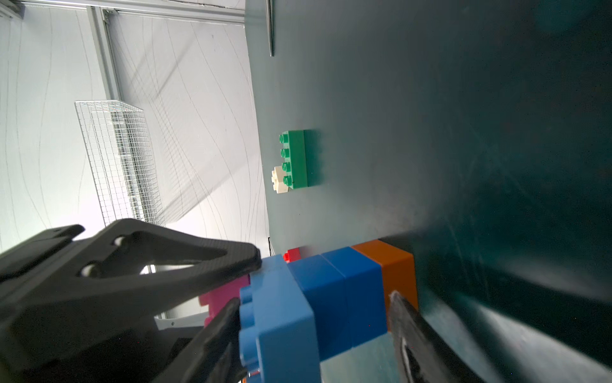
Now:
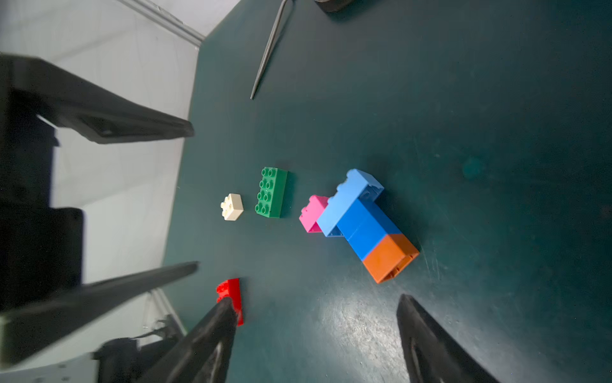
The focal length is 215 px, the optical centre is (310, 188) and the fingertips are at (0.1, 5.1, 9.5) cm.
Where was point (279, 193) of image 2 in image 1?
[300, 159]
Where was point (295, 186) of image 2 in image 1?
[319, 144]
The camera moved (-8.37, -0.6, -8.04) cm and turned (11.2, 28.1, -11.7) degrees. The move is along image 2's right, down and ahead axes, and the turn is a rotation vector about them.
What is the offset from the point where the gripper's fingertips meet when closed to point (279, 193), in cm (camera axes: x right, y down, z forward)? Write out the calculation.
Match in image 1: (300, 159)
Lens distortion: small
Corrected for the turn = (300, 159) rotated by (-11.2, -28.1, 11.7) degrees = (186, 187)
Parallax in x = 186 - 279 = -93 px
Pixels from centre = 186 - 310 = -124 px
Depth = (focal length * move right - pixels from centre * move ahead) / parallax = (215 * (-8.37) - (-124) * (-8.04)) / (-93) = (-1799.55 - 996.96) / (-93) = -2796.51 / (-93) = 30.1 cm
Right of the camera = (x - centre x) * depth / focal length = (279 - 310) * 30.1 / 215 = -4.3 cm
Down from the camera = (y - centre y) * depth / focal length = (193 - 188) * 30.1 / 215 = 0.7 cm
From the fingertips = (right, down, depth) - fingertips = (-4.3, 0.7, 30.1) - (0.1, 5.1, 9.5) = (-4.4, -4.4, 20.6) cm
Between the fingers? no
